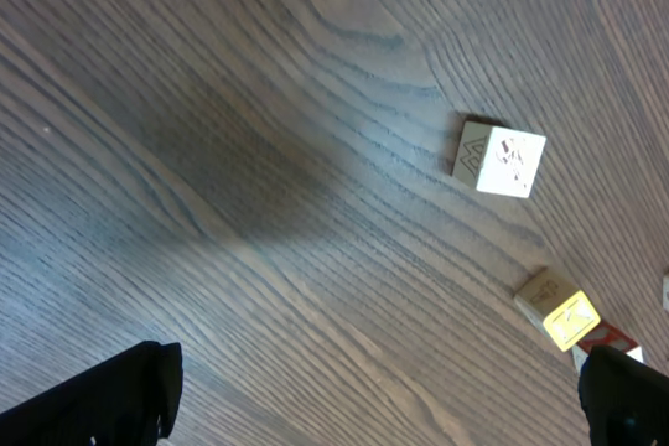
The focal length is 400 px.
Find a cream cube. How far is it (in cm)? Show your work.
Pixel: (501, 153)
Edge pixels: (458, 152), (537, 169)
Span in the image = sqrt((537 - 458)**2 + (169 - 152)**2) = 81 px
Actual span ~ 3.9 cm
Depth = focal length * actual span / span in the image = 400 * 3.9 / 81 = 19.3 cm
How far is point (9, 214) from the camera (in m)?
0.176
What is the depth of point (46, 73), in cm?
16.3
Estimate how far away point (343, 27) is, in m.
0.184
